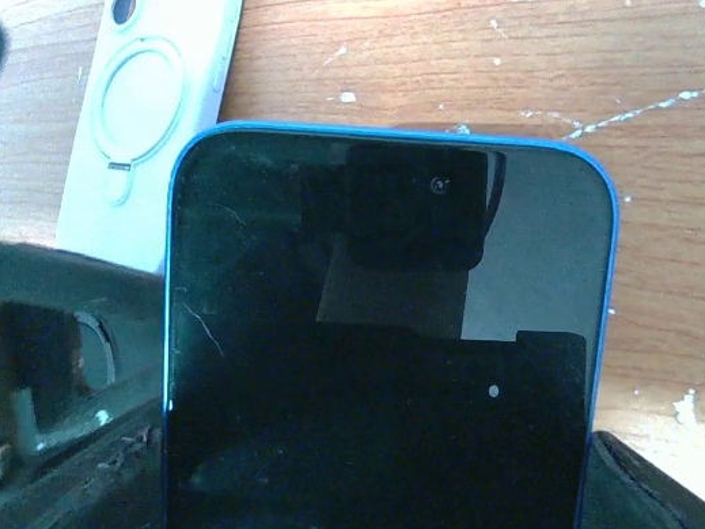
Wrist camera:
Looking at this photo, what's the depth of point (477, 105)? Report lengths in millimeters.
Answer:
Point (477, 105) sits about 172 millimeters away.
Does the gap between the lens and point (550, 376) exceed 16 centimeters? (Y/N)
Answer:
N
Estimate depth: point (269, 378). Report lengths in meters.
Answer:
0.088 meters.
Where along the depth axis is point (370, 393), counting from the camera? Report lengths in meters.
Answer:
Roughly 0.086 meters from the viewpoint.
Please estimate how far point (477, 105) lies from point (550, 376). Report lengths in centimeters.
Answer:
They're about 11.3 centimeters apart.
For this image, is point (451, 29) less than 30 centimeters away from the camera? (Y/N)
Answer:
Y
